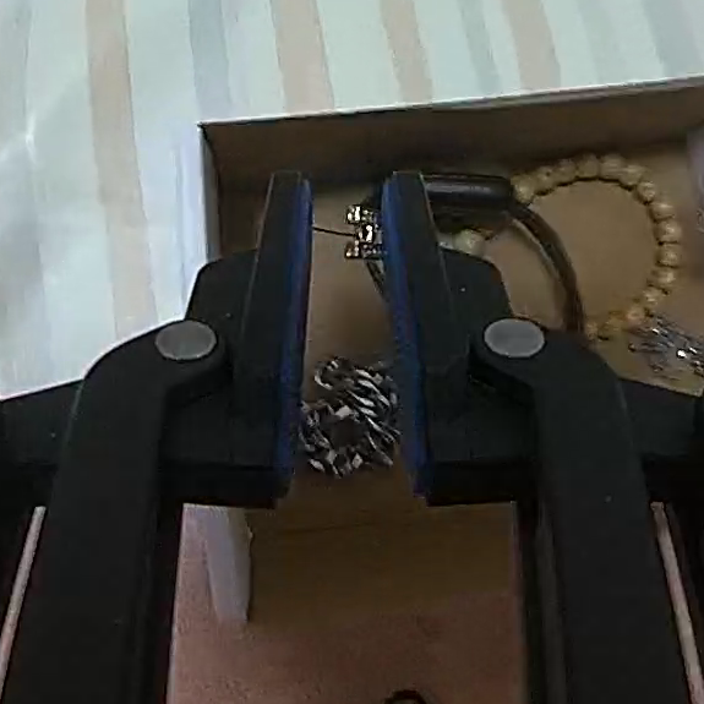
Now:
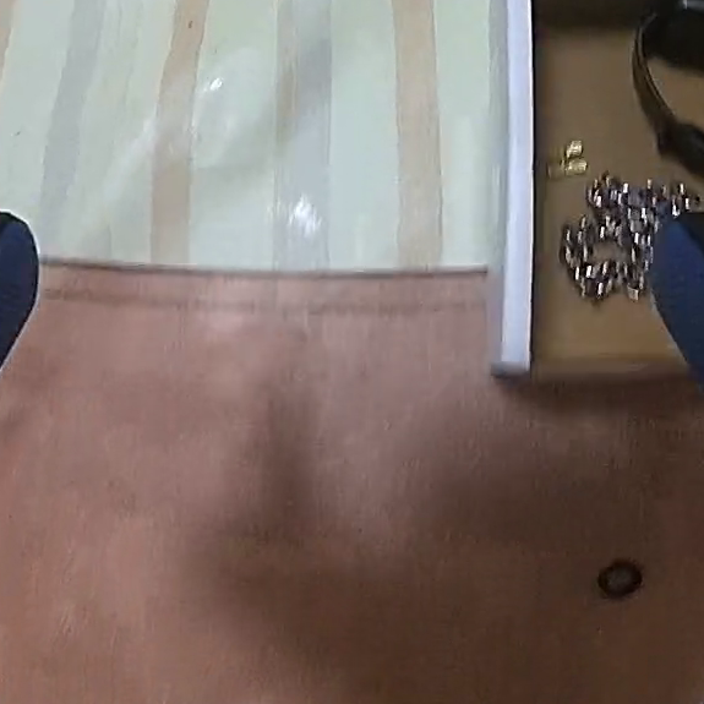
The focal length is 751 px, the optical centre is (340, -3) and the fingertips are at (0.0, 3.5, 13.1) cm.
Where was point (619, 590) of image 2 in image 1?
out of view
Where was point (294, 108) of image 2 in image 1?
[8, 299]
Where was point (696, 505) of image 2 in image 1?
[466, 643]
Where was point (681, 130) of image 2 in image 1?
[408, 315]
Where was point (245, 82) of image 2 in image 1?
out of view
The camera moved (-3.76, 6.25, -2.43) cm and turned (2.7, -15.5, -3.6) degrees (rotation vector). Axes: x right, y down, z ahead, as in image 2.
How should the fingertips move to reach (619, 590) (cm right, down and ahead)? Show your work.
Match in image 1: out of view, so can't triangulate
Depth ≈ 16.4 cm
Right of the camera ≈ 8.5 cm
Down from the camera ≈ 18.1 cm
From the fingertips = (right, down, depth) - fingertips = (8.5, 18.1, 16.4) - (0.0, 3.5, 13.1) = (8.5, 14.6, 3.3) cm
Is that point where the fingertips would close? no
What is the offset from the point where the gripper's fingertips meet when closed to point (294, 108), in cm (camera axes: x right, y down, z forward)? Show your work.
Match in image 1: (8, 299)
Lens distortion: too large to triangulate
Depth ≈ 24.9 cm
Right of the camera = (x - centre x) × depth / focal length = (294 - 340) × 24.9 / 751 = -1.5 cm
Down from the camera = (y - centre y) × depth / focal length = (108 - (-3)) × 24.9 / 751 = 3.7 cm
From the fingertips = (right, down, depth) - fingertips = (-1.5, 3.7, 24.9) - (0.0, 3.5, 13.1) = (-1.5, 0.2, 11.8) cm
Is that point where the fingertips would close? no
